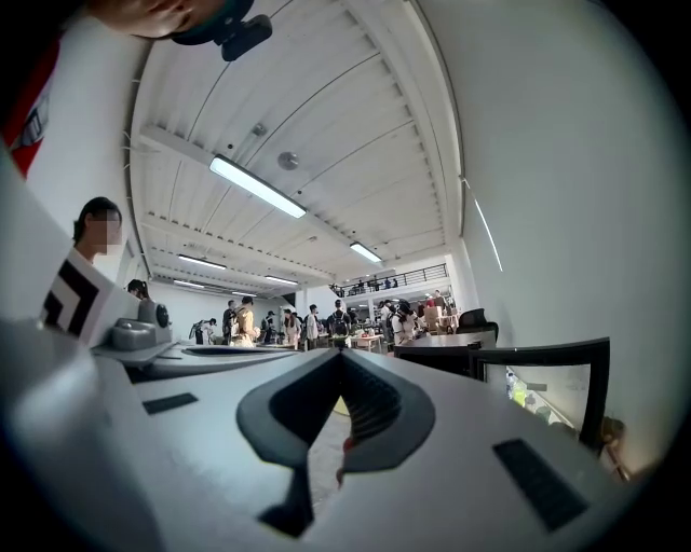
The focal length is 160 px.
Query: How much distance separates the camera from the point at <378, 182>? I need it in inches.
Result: 78.5 inches
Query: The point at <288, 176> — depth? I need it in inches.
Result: 70.1 inches
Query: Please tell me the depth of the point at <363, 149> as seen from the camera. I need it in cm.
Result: 151.4 centimeters
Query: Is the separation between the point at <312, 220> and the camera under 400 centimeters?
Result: Yes
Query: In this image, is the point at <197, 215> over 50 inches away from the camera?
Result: Yes
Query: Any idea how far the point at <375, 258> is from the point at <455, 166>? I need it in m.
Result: 2.466 meters
